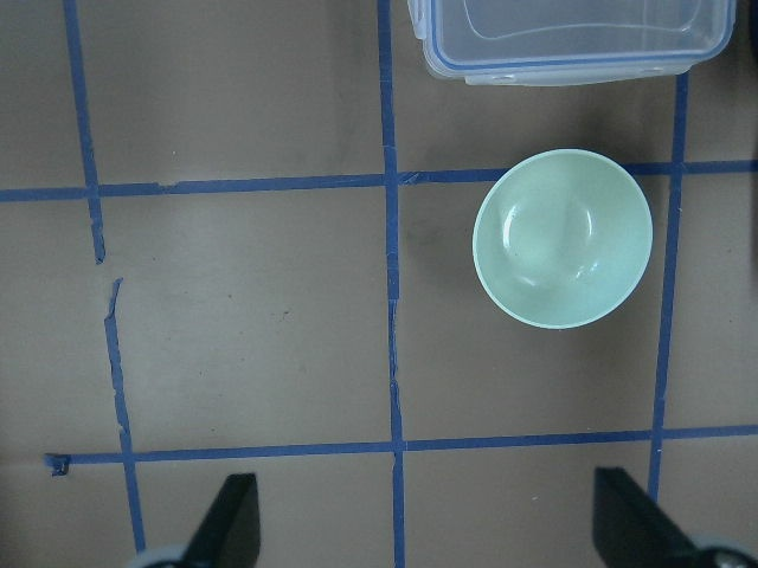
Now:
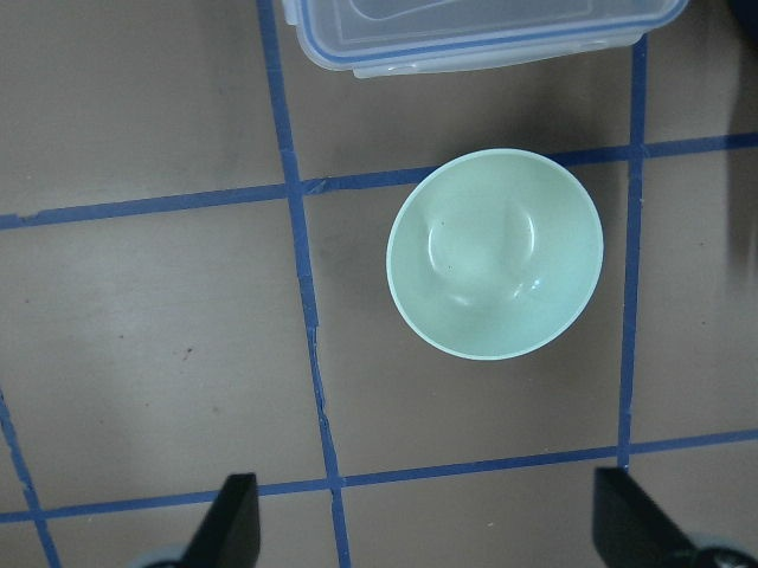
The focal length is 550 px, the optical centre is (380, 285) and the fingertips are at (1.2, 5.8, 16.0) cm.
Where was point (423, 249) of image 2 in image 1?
[498, 235]
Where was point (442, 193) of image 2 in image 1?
[518, 187]
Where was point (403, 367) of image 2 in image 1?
[468, 342]
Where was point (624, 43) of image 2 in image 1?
[675, 71]
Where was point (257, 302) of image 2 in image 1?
[349, 274]
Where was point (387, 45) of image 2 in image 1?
[494, 59]
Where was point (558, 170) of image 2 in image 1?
[617, 171]
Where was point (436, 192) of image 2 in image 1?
[513, 186]
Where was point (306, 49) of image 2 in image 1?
[429, 58]
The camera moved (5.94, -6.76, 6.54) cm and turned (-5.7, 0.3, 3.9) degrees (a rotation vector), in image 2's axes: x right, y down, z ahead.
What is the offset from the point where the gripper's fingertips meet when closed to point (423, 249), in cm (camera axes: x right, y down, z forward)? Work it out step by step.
In image 1: (498, 235)
Lens distortion: small
With the camera's turn undone = (498, 235) rotated by (5.7, -0.3, -3.9) degrees = (491, 171)
Disparity in y = 171 - 249 = -78 px
Pixels from centre = 171 - 285 = -114 px
Depth = (focal length * move down - pixels from centre * move ahead) / disparity = (550 * (-6.76) - (-114) * 6.54) / (-78) = (-3718 - (-745.56)) / (-78) = -2972.44 / (-78) = 38.1 cm
Right of the camera = (x - centre x) * depth / focal length = (423 - 380) * 38.1 / 550 = 3.0 cm
Down from the camera = (y - centre y) * depth / focal length = (249 - 285) * 38.1 / 550 = -2.5 cm
Offset = (right, down, depth) - fingertips = (3.0, -2.5, 38.1) - (1.2, 5.8, 16.0) = (1.8, -8.3, 22.1) cm
Between the fingers? no
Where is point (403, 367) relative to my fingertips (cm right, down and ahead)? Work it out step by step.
In image 1: (468, 342)
Lens distortion: small
With the camera's turn undone = (468, 342) rotated by (5.7, -0.3, -3.9) degrees = (466, 281)
Disparity in y = 281 - 367 = -86 px
Pixels from centre = 281 - 285 = -4 px
Depth = (focal length * move down - pixels from centre * move ahead) / disparity = (550 * (-6.76) - (-4) * 6.54) / (-86) = (-3718 - (-26.16)) / (-86) = -3691.84 / (-86) = 42.9 cm
Right of the camera = (x - centre x) * depth / focal length = (403 - 380) * 42.9 / 550 = 1.8 cm
Down from the camera = (y - centre y) * depth / focal length = (367 - 285) * 42.9 / 550 = 6.4 cm
Offset = (right, down, depth) - fingertips = (1.8, 6.4, 42.9) - (1.2, 5.8, 16.0) = (0.6, 0.6, 26.9) cm
Between the fingers? no
